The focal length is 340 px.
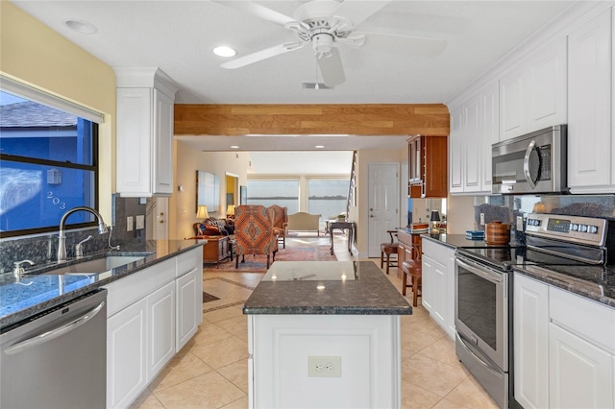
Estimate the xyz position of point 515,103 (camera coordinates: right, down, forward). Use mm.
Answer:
(1583, -771, 2557)

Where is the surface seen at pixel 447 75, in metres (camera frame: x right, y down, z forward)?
(1.23, -1.14, 2.96)

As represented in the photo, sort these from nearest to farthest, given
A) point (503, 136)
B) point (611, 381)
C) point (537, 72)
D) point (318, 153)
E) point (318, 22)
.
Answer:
point (611, 381) < point (318, 22) < point (537, 72) < point (503, 136) < point (318, 153)

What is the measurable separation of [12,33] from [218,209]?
6.54 m

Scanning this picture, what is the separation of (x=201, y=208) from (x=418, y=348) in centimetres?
519

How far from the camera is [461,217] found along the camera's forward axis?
4070mm

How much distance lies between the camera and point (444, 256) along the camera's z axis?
2.96 metres

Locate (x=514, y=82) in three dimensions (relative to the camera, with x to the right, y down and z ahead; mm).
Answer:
(1589, -940, 2578)

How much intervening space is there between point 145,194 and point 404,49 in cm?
230

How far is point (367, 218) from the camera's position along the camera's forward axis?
7.05m

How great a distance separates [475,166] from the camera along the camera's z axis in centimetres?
322

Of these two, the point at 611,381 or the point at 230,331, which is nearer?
the point at 611,381

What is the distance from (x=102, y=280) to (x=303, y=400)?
43.4 inches

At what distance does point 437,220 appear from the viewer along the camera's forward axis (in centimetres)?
461

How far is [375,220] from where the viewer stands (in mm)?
7070

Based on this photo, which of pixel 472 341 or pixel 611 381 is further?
pixel 472 341

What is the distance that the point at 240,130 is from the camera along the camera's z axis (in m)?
3.81

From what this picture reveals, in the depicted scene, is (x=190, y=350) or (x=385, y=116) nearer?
(x=190, y=350)

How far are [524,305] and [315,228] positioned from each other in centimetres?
937

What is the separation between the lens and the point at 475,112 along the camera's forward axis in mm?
3211

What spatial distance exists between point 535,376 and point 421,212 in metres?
4.93

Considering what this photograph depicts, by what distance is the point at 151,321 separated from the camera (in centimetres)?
214

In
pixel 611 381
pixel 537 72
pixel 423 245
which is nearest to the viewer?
pixel 611 381
